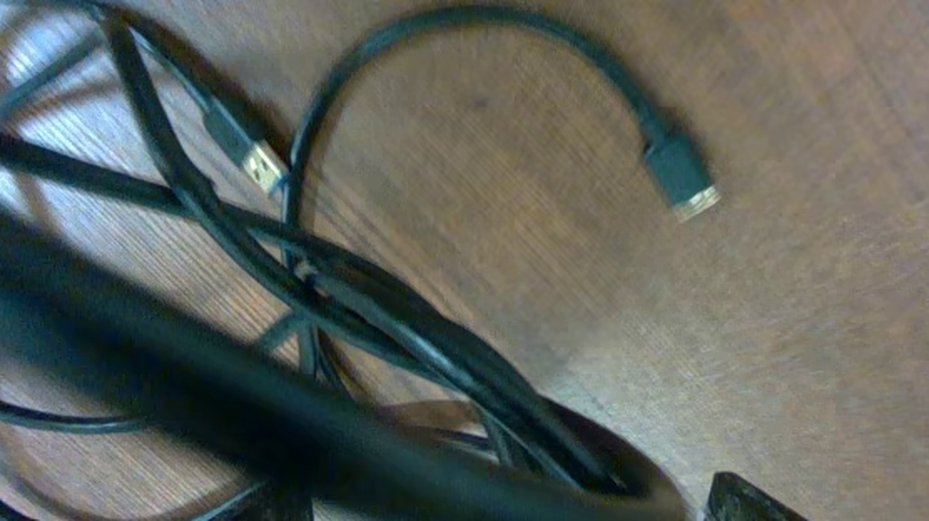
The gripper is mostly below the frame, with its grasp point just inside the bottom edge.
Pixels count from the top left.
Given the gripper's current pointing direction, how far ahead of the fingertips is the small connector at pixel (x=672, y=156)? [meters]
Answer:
0.105 m or so.
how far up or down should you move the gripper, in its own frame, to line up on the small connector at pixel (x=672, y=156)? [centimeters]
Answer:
It's 4.1 cm up.
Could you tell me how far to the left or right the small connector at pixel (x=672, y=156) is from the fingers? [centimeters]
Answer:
Roughly 5.1 cm to the right.
